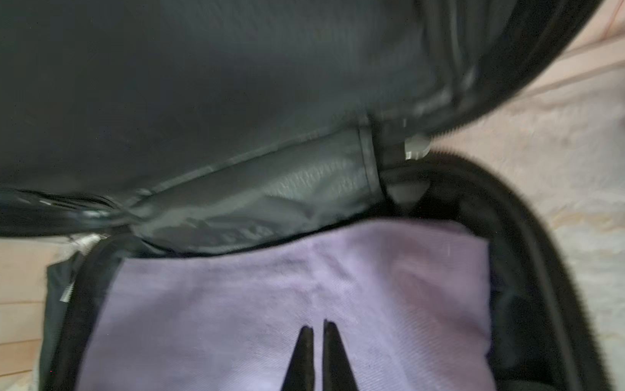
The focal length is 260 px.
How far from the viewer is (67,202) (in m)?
0.222

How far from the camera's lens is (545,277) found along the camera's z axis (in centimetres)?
10.3

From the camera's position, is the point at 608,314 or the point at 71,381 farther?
the point at 71,381

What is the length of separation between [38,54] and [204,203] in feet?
0.411

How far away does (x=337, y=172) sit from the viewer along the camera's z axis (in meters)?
0.150

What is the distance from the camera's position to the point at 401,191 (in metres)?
0.154

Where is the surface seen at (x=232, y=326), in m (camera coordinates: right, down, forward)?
(-0.067, 0.102, 0.216)

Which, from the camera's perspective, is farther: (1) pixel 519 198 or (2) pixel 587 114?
(2) pixel 587 114

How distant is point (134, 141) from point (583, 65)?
32.2cm

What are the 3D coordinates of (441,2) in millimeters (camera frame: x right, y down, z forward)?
(39, -55, 77)

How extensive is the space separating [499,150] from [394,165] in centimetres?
13.2

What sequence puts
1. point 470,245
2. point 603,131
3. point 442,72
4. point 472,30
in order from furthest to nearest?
point 603,131 → point 470,245 → point 442,72 → point 472,30

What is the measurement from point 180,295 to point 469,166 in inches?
10.07

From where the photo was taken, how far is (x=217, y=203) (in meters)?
0.189

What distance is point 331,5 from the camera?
73 mm

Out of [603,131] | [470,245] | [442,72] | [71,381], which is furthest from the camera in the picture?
[71,381]

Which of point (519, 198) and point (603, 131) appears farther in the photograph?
point (603, 131)

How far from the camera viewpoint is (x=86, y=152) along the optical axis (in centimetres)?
14.2

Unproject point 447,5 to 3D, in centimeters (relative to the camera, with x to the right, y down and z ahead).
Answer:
(4.2, -5.5, 7.9)

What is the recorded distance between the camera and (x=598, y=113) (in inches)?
7.36

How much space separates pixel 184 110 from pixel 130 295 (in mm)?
218

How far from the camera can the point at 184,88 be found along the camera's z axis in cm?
10.0

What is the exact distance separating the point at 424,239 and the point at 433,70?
83mm
